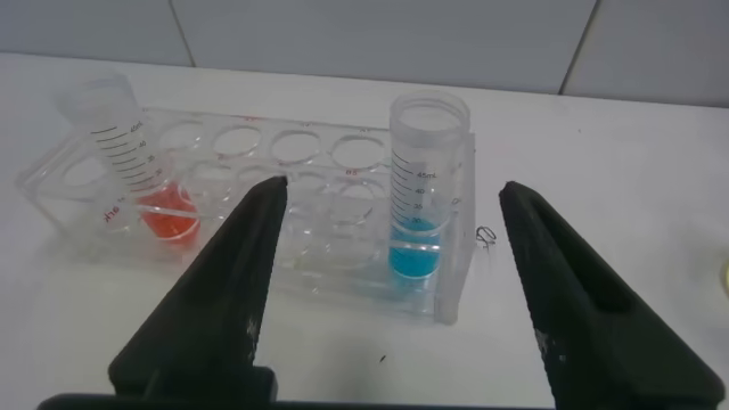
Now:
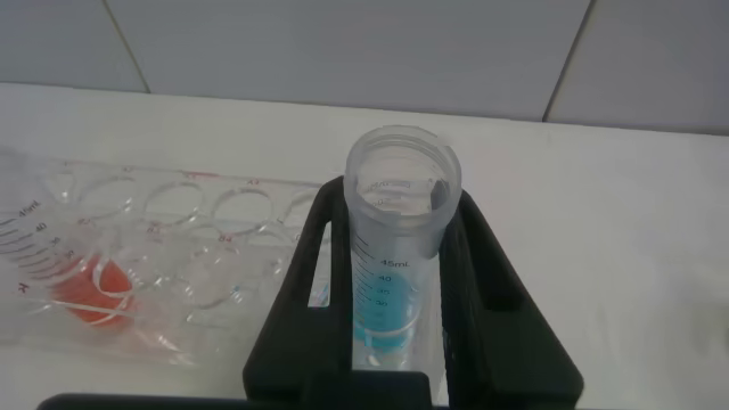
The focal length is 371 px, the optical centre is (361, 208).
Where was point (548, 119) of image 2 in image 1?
[564, 92]
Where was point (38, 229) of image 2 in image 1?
[140, 145]
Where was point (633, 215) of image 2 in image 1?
[640, 174]
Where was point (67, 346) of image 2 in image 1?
[142, 265]
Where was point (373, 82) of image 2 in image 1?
[401, 56]
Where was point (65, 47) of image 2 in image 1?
[125, 24]
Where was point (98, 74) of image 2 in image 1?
[152, 50]
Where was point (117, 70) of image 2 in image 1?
[170, 45]
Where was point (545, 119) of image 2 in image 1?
[561, 92]
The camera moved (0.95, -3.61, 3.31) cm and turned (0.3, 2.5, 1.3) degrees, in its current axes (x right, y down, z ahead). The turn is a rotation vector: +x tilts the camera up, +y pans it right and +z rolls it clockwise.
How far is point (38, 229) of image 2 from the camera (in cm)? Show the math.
In image 1: (140, 145)
Lens distortion: small
With the camera's turn undone = (140, 145) rotated by (-0.3, -2.5, -1.3) degrees = (116, 151)
Disparity in x = 116 - 38 = 78 px
Pixels from centre = 116 - 361 = -245 px
Depth = (focal length × move right - pixels from centre × move ahead) / disparity = (371 × 0.95 - (-245) × 3.31) / 78 = (352.45 - (-810.95)) / 78 = 1163.4 / 78 = 14.9 cm
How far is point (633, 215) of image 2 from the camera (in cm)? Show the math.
In image 1: (640, 174)
Lens distortion: small
With the camera's turn undone = (640, 174) rotated by (-0.3, -2.5, -1.3) degrees = (615, 171)
Disparity in y = 171 - 215 = -44 px
Pixels from centre = 171 - 208 = -37 px
Depth = (focal length × move down - pixels from centre × move ahead) / disparity = (371 × (-3.61) - (-37) × 3.31) / (-44) = (-1339.31 - (-122.47)) / (-44) = -1216.84 / (-44) = 27.7 cm
